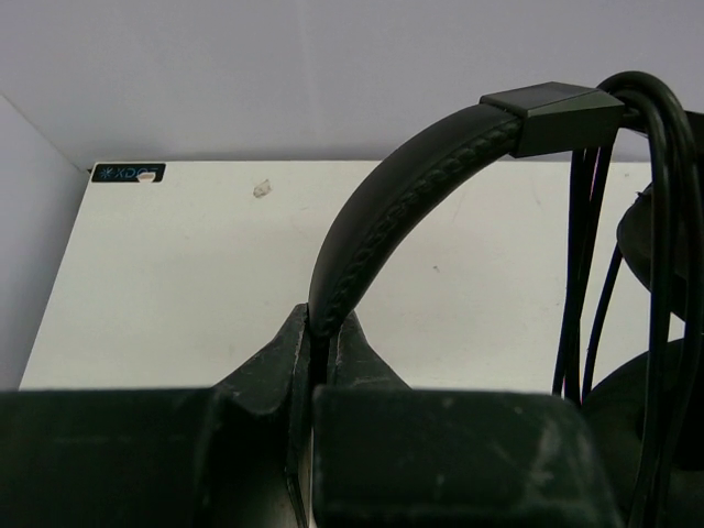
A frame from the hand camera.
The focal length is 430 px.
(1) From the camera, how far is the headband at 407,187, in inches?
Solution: Around 3.9 in
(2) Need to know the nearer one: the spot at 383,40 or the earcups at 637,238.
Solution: The earcups at 637,238
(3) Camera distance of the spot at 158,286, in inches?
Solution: Around 22.0 in
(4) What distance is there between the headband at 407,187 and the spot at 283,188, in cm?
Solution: Around 53.0 cm
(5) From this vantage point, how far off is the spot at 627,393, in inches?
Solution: Around 6.3 in
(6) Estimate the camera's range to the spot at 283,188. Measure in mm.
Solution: Around 612 mm
